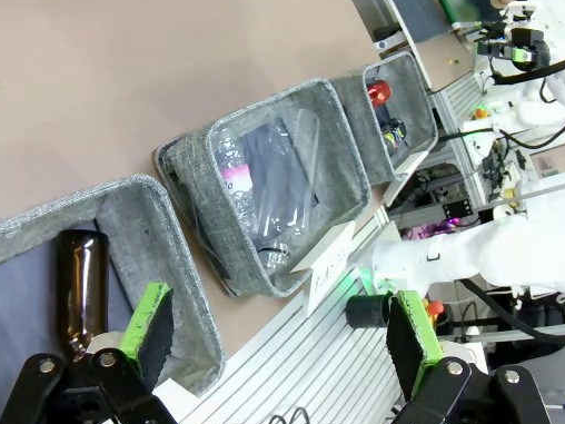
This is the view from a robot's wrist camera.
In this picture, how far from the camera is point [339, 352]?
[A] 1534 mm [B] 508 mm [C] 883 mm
[C] 883 mm
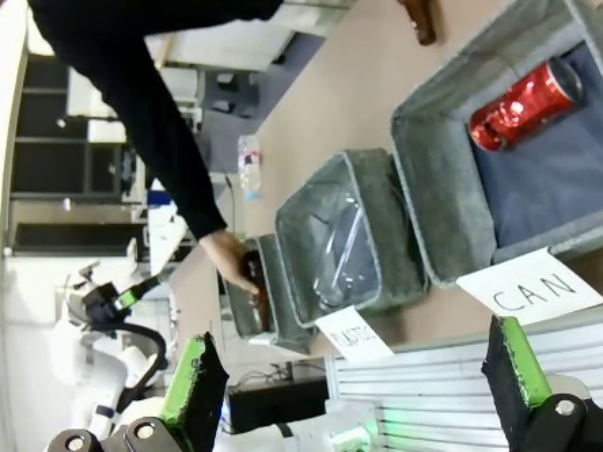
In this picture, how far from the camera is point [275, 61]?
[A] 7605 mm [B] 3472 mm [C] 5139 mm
[B] 3472 mm
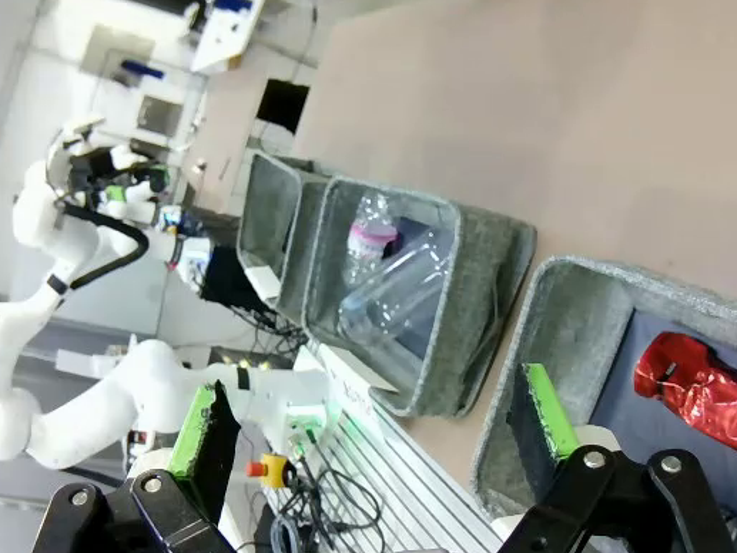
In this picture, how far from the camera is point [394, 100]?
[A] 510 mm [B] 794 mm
[B] 794 mm
